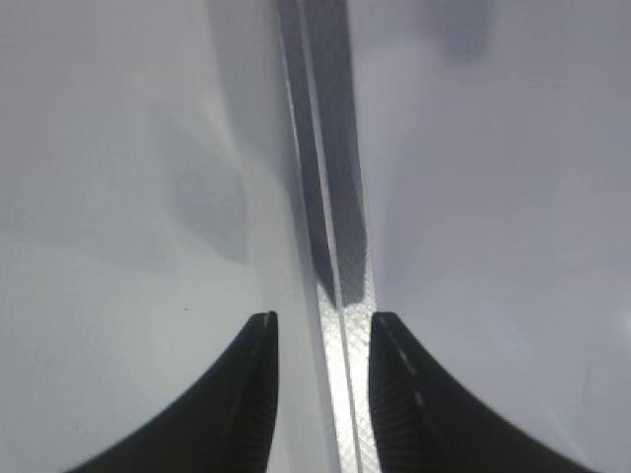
- point (623, 344) distance from lens: 16.6 cm.
- measured depth of point (500, 75): 13.4 cm.
- point (93, 214) depth value: 14.6 cm.
- nearest to cam (point (34, 315)|point (209, 41)): Point (209, 41).
- 3D distance between point (8, 273) and point (623, 344): 20.1 cm.
- camera-to-point (8, 273) distance: 14.9 cm.
- camera depth of point (115, 17): 12.9 cm.
